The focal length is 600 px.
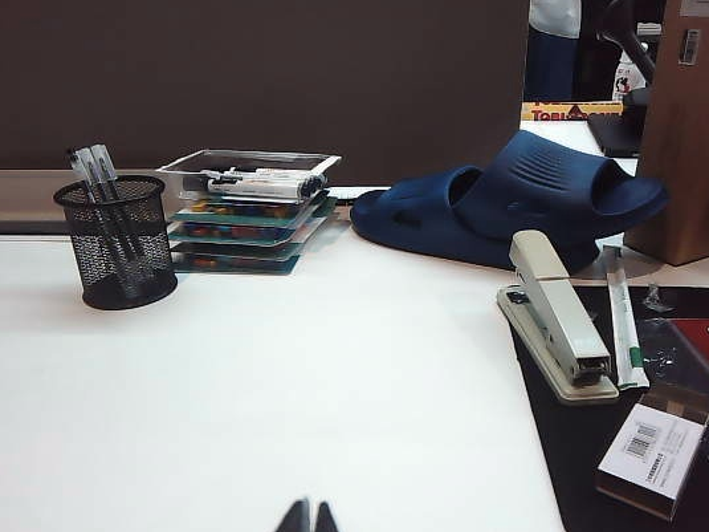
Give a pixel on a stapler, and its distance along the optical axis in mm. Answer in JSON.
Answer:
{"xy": [559, 317], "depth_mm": 399}

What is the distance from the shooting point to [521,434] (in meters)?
0.362

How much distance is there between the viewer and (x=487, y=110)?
724mm

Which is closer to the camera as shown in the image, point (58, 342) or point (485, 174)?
point (58, 342)

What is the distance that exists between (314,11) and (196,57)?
0.506ft

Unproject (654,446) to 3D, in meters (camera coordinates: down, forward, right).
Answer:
(0.097, 0.321, 0.161)

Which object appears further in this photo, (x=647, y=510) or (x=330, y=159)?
(x=330, y=159)

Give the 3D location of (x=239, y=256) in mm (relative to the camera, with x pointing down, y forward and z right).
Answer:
(-9, 607, -116)

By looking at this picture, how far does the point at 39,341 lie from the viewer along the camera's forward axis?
0.492 m

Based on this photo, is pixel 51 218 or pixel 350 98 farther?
pixel 51 218

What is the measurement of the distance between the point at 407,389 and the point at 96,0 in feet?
1.995

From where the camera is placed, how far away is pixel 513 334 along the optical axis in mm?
469

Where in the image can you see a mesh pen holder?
[117,242]

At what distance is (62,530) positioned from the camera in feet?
1.020

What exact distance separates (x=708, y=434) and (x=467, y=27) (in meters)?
0.509

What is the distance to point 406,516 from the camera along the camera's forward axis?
30.8 centimetres

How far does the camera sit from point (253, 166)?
69.5cm

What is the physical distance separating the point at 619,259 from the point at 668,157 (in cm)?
10.3

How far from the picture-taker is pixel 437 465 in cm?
34.2

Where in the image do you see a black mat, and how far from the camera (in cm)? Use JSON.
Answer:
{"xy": [634, 515], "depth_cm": 29.7}
